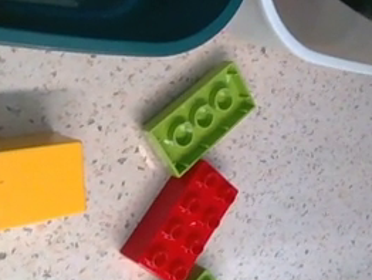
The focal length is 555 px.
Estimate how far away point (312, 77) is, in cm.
36.8
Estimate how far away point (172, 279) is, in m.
0.288
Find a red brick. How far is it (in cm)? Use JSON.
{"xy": [178, 220], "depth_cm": 28.8}
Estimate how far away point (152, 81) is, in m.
0.289
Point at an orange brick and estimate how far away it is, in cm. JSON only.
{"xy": [26, 179], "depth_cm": 22.1}
